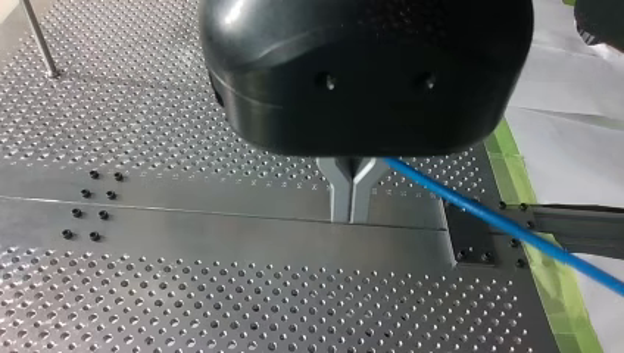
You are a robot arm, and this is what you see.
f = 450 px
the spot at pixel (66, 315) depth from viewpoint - 45 cm
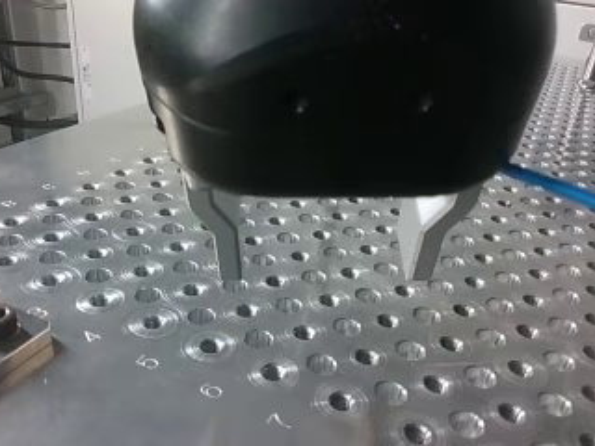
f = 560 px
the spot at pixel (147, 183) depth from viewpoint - 25 cm
